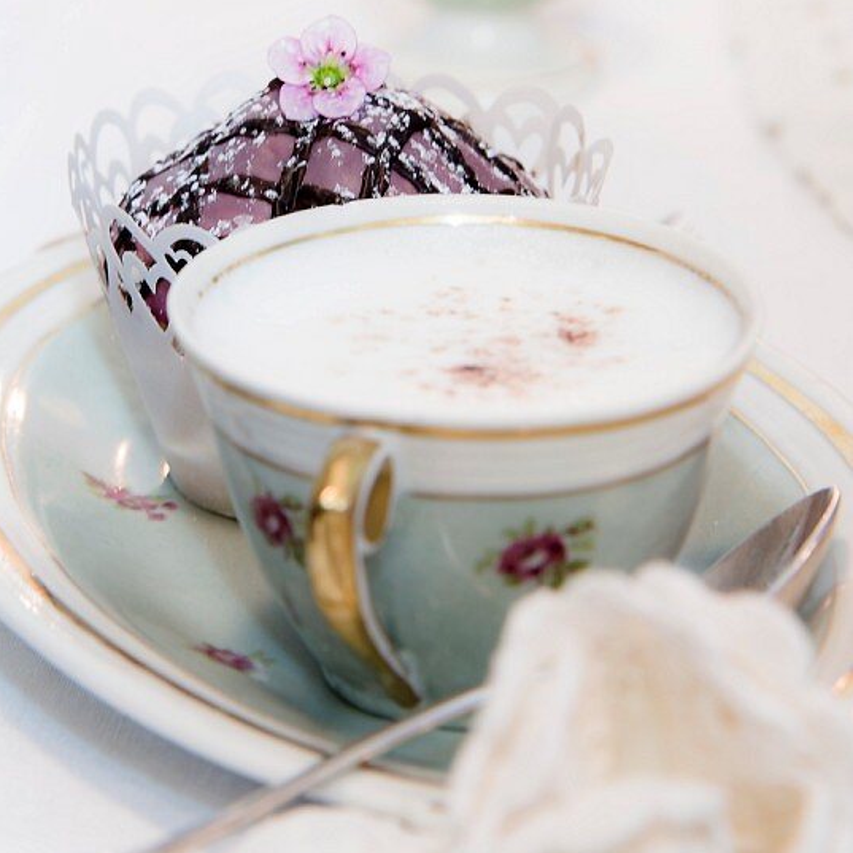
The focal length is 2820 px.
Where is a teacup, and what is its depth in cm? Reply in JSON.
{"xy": [453, 416], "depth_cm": 34.9}
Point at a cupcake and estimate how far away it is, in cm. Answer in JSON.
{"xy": [285, 172], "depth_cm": 43.4}
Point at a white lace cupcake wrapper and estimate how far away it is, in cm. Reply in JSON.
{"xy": [180, 243], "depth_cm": 43.4}
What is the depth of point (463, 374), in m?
0.373
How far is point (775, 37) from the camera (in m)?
0.636
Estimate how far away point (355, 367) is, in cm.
37.6
